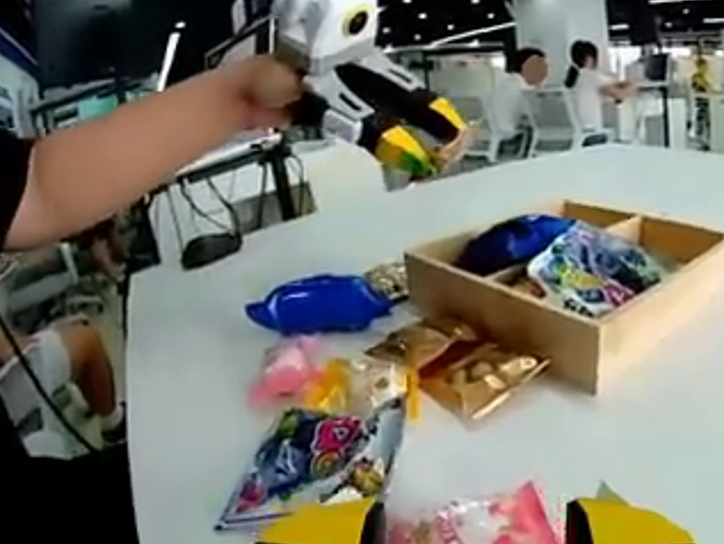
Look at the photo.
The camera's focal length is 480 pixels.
1. How far does the pink marshmallow packet @ x=467, y=540 sit from the point at x=154, y=37 (meters)? Digits only.
1.881
2. Depth estimate for the pink marshmallow packet @ x=467, y=540, please. Use meters. Digits only.
0.150
3. Which object lies further away from the lens, the point at x=154, y=37 or the point at x=444, y=44?
point at x=444, y=44
4. Is the separation between the point at x=181, y=316 and the camera under 0.23 metres? (Y/N)
N.
5. I'd like to know which is nearer the camera: the point at x=711, y=140 or the point at x=355, y=252.
point at x=355, y=252
6. Estimate depth: the point at x=704, y=387. Use meters. Digits only.
0.215
